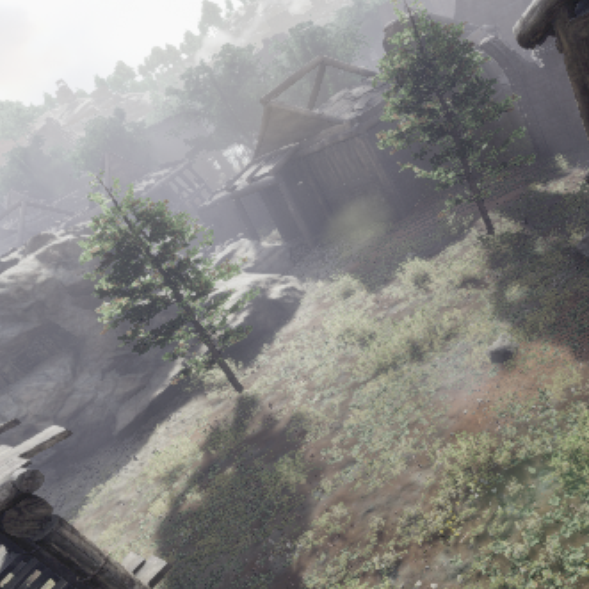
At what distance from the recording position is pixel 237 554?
13.4m

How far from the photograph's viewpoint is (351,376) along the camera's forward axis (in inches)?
690

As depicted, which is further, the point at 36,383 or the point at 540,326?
the point at 36,383

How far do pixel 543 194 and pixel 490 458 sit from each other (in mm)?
14408

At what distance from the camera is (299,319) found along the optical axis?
2369 cm

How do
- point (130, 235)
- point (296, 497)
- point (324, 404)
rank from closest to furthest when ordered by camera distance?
point (296, 497) → point (324, 404) → point (130, 235)

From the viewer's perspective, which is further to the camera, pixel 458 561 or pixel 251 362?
pixel 251 362

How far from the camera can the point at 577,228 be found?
59.3 feet

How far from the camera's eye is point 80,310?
2479 cm

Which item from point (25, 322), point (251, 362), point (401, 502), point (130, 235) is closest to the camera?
point (401, 502)

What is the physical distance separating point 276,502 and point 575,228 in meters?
13.0

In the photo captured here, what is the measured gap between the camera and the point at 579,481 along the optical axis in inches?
389

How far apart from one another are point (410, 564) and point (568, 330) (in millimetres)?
7359

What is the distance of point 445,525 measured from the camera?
1070 cm

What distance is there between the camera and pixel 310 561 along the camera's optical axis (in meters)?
12.0

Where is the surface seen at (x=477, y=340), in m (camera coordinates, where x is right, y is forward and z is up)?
(5.26, 15.51, -1.31)

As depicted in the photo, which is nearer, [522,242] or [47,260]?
[522,242]

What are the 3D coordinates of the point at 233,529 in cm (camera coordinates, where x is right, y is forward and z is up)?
(-131, 1421, -562)

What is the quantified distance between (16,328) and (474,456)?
62.2 ft

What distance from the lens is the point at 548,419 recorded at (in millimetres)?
11684

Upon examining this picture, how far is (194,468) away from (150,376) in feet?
22.5

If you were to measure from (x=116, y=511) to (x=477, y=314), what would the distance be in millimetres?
12089

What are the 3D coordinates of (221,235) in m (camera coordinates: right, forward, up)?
(-4.99, 44.24, 4.41)
